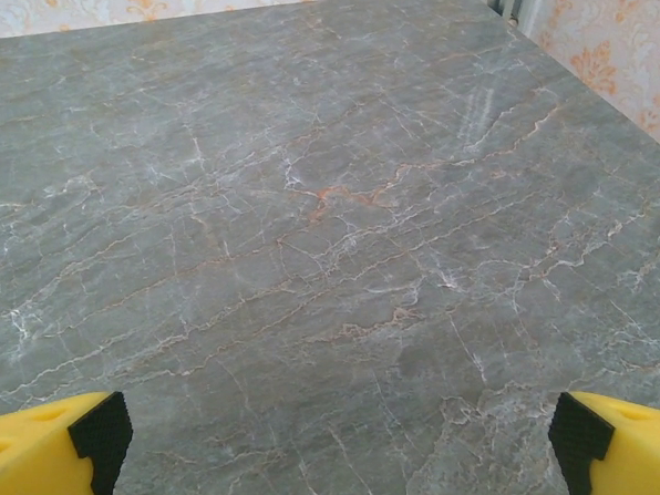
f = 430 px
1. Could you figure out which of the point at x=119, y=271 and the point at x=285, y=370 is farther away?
The point at x=119, y=271 is the more distant one.
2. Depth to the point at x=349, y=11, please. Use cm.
It's roughly 38.9cm from the lens.
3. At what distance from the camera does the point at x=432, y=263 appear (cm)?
About 20.3cm.
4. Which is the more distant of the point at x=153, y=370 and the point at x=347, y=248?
The point at x=347, y=248 sits farther back.
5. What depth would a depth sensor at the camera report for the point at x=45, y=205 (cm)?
I'd estimate 23.3cm.
